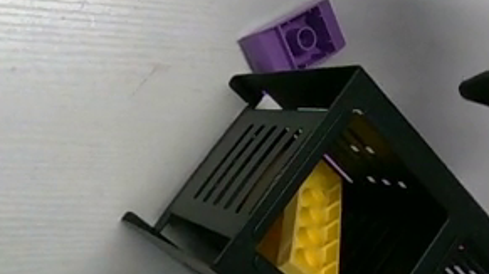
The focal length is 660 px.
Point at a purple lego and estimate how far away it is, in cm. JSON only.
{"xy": [301, 39], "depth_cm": 40.0}
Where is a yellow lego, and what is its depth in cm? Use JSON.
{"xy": [310, 242], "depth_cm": 31.8}
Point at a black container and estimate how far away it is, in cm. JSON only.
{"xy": [420, 246], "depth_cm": 32.1}
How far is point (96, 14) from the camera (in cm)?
34.6
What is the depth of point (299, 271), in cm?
29.7
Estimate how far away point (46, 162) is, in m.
0.344
